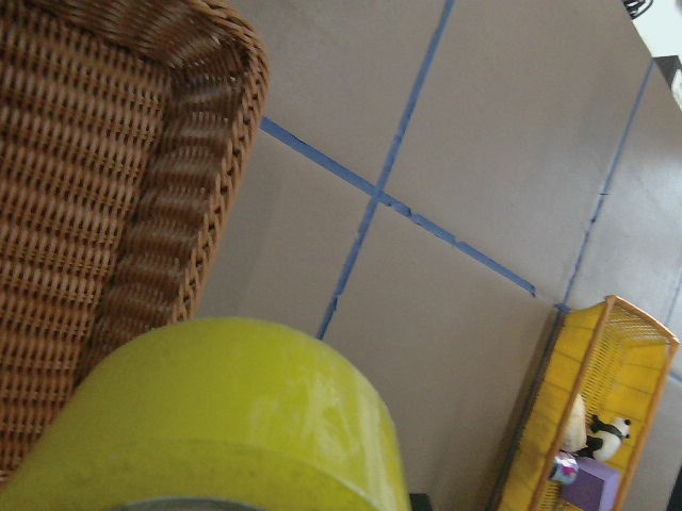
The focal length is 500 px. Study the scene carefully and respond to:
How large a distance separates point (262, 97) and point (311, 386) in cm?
23.9

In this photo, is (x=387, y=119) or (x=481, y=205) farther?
(x=481, y=205)

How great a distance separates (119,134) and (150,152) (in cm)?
2.1

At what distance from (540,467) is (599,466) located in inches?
8.01

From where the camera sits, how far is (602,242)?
2.450 ft

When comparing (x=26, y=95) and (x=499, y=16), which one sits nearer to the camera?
(x=26, y=95)

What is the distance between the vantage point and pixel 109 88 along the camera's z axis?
306 millimetres

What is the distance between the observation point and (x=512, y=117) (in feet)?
1.845

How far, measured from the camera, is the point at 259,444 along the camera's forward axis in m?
0.090

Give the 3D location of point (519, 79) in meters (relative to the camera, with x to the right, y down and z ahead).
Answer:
(0.200, -0.202, 0.557)

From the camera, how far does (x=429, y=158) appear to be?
497 millimetres

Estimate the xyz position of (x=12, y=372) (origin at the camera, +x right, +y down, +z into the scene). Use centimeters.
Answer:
(-20.1, 6.9, 30.1)

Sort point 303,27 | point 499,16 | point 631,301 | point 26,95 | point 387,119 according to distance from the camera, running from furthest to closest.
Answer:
1. point 631,301
2. point 499,16
3. point 387,119
4. point 303,27
5. point 26,95

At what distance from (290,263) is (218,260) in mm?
65

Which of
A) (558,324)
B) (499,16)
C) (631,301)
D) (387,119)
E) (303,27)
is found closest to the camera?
(303,27)

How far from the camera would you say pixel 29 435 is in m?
0.312

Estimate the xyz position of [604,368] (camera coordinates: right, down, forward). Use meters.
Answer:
(0.433, 0.182, 0.814)

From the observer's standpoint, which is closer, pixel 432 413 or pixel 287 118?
pixel 287 118

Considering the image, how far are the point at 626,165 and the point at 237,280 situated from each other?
25.28 inches

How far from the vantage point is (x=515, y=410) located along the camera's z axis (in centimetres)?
69.0

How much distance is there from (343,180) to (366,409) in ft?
1.101

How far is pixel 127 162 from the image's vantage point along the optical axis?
32.0cm

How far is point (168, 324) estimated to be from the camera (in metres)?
0.298
